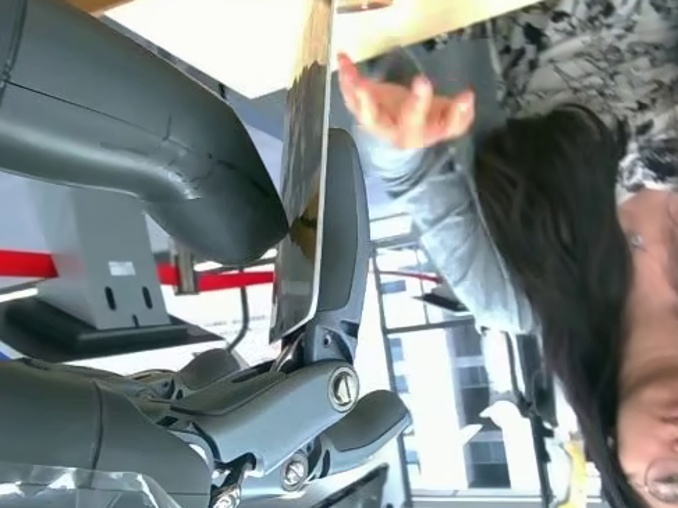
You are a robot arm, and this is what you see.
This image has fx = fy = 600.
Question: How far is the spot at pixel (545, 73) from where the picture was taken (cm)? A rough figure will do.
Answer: Depth: 70 centimeters.

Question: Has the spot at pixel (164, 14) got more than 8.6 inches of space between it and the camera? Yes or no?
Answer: Yes

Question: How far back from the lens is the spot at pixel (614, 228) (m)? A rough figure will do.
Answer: Roughly 0.67 meters from the viewpoint.

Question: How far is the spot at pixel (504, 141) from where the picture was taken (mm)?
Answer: It's 699 millimeters away.

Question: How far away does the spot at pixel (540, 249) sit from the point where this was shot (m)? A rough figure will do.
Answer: Roughly 0.68 meters.

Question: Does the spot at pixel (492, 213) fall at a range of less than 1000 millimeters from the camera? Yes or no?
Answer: Yes

